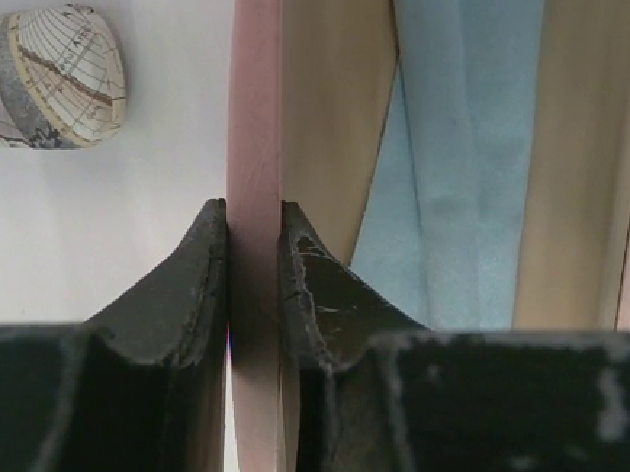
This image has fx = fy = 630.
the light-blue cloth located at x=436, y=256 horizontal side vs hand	Right
